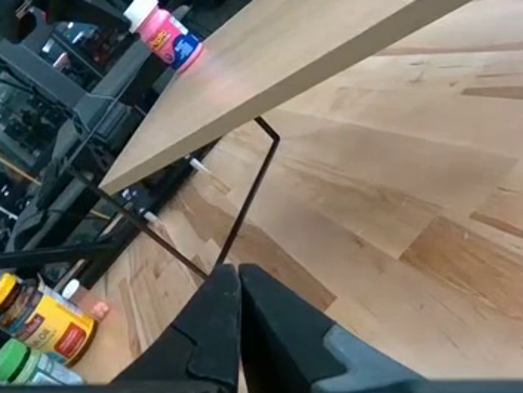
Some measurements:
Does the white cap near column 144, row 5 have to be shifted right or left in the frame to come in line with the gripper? Right
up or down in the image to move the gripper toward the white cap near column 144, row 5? Up
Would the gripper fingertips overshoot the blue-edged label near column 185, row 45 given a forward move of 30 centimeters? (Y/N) N
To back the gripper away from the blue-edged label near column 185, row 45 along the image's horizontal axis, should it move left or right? Right
